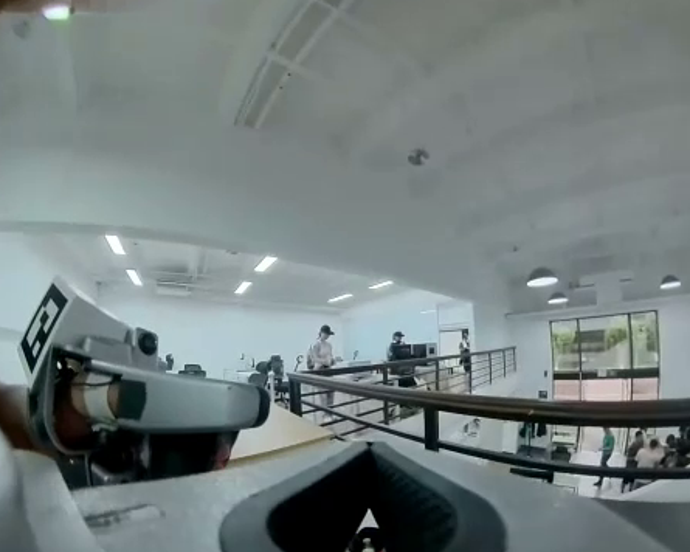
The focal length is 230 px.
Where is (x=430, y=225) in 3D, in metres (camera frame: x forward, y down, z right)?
(3.532, -0.819, 1.308)

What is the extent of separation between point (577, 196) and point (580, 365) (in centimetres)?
458.2

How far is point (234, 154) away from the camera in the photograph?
6.801 ft

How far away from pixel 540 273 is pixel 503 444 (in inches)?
184.89

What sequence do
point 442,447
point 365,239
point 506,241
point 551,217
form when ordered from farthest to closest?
1. point 506,241
2. point 551,217
3. point 365,239
4. point 442,447

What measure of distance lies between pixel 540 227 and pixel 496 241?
2.894 feet

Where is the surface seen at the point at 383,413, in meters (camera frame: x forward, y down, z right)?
(2.578, 1.722, 0.468)

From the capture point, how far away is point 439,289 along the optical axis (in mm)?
3570

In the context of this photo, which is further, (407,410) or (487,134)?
(407,410)

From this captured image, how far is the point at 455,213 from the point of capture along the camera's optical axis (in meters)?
3.687

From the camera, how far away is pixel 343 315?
5.758 meters

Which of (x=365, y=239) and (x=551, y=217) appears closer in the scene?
(x=365, y=239)

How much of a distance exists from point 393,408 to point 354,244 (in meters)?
2.274

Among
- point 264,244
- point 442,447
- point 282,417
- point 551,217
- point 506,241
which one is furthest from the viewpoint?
point 506,241

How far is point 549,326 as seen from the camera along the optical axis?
488.0cm

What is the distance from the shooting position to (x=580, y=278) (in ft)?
13.365

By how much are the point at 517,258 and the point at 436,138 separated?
140.61 inches

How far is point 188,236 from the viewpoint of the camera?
1788mm

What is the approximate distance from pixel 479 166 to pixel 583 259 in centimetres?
391.9

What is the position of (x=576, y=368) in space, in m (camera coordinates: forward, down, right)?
(4.086, 2.156, 6.082)

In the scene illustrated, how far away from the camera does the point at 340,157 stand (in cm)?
274.7

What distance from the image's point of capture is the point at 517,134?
2.198 meters

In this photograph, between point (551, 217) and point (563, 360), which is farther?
point (563, 360)
